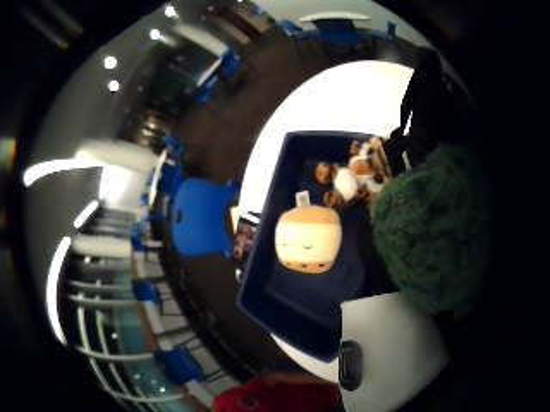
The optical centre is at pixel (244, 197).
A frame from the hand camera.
Is the spot at pixel x=265, y=90 at a shallower depth than the spot at pixel x=272, y=273? True or false?
False
Is the spot at pixel x=146, y=292 at a shallower depth than the spot at pixel x=286, y=79? True or false?
True
Is the spot at pixel x=298, y=241 at a shallower depth than the spot at pixel x=258, y=186? True or false?
True
Please report the distance between the lens and the spot at pixel x=348, y=294. Answer in centimetres. Leave out the unit.
17.9
how far is it the spot at pixel x=298, y=241 to the spot at pixel x=272, y=273
Answer in centimetres. Leave out the unit.
17.1
